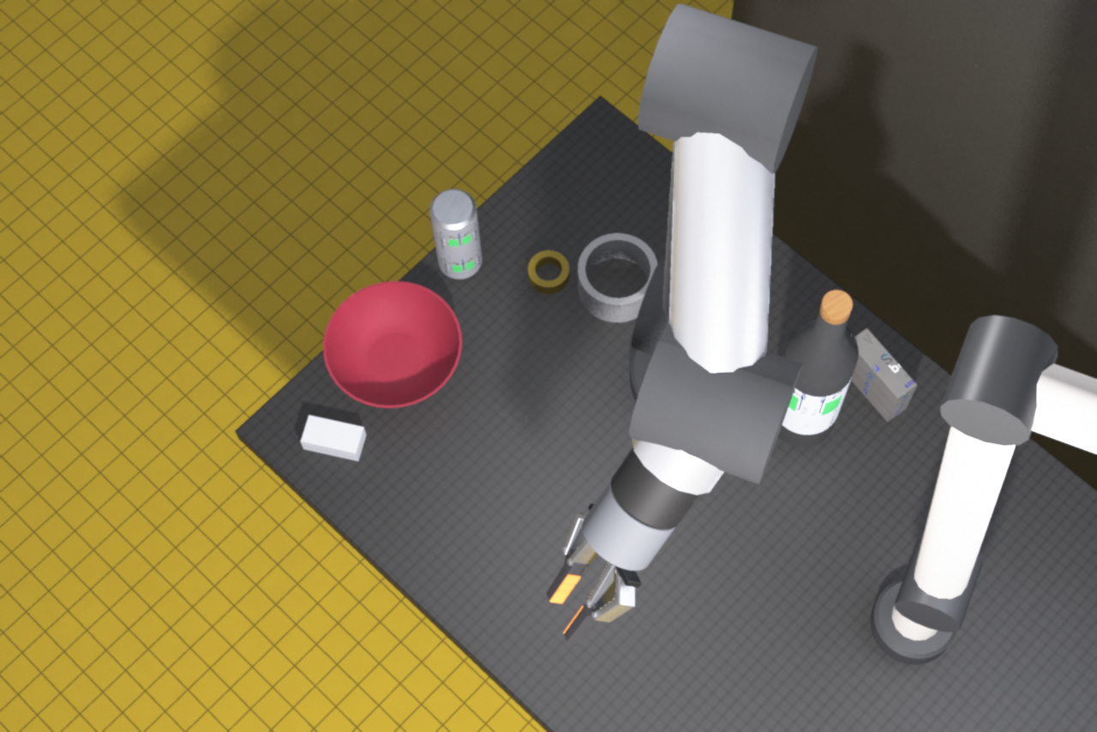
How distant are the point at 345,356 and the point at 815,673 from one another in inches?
25.33

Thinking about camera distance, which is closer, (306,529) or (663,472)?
(663,472)

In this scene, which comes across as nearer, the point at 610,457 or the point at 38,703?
the point at 610,457

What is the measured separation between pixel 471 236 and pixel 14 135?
1.280 metres

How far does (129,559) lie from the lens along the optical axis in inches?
103.60

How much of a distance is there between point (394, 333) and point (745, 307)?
72.0 cm

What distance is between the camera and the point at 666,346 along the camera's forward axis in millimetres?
1419

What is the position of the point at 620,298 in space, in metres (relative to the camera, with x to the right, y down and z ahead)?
(0.083, -0.078, 2.001)

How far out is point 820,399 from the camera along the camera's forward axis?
1.842m

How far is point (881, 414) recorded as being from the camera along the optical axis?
6.519 ft

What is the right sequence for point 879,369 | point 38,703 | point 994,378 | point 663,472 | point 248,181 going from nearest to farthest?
1. point 994,378
2. point 663,472
3. point 879,369
4. point 38,703
5. point 248,181

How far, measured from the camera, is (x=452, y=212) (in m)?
1.952

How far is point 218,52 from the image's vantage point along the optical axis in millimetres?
2994

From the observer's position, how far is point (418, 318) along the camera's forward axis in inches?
80.05

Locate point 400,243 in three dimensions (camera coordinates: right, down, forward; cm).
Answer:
(-24.3, -20.2, 284.0)

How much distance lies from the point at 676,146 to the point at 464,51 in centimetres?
164.1

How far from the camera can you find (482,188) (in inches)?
113.31
